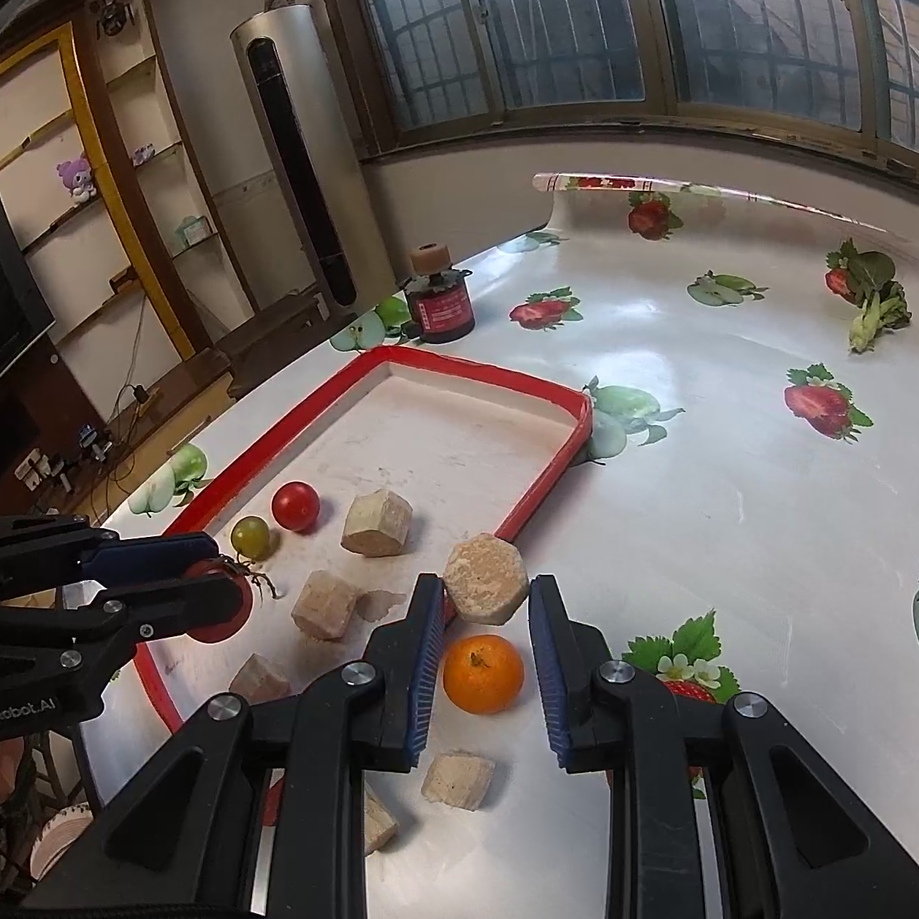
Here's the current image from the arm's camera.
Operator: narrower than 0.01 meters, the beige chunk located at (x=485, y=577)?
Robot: No.
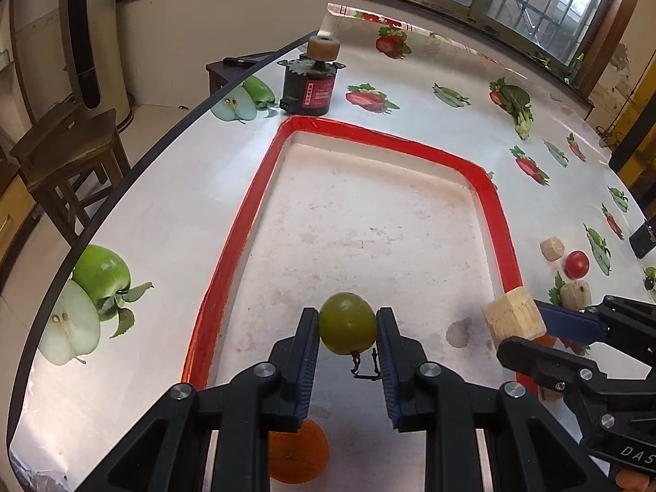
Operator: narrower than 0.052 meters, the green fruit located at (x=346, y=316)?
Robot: Yes.
